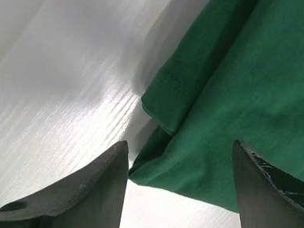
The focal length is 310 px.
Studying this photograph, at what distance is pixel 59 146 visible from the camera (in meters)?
0.176

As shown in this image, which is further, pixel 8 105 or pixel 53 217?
pixel 8 105

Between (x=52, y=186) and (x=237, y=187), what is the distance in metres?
0.081

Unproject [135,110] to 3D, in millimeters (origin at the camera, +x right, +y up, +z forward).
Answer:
(-9, 2, 180)

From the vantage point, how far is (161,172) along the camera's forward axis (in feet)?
0.635

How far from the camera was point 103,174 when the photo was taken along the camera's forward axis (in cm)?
10.6

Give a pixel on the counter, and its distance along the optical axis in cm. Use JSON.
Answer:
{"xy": [62, 102], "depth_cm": 16.6}

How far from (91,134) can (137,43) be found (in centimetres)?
5.7

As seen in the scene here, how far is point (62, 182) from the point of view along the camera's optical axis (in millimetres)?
99

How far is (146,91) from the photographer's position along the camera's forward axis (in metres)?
0.174

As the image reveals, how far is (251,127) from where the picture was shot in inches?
7.93

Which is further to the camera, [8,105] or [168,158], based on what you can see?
[168,158]

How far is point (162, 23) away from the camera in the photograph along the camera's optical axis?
162 millimetres

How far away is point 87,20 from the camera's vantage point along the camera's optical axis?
0.497 ft

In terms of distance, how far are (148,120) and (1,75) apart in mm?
79

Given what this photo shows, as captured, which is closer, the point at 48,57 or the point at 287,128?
the point at 48,57

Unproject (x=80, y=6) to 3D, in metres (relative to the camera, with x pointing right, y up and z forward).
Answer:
(-0.034, 0.051, 0.148)

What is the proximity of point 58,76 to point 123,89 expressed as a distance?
3.4 centimetres
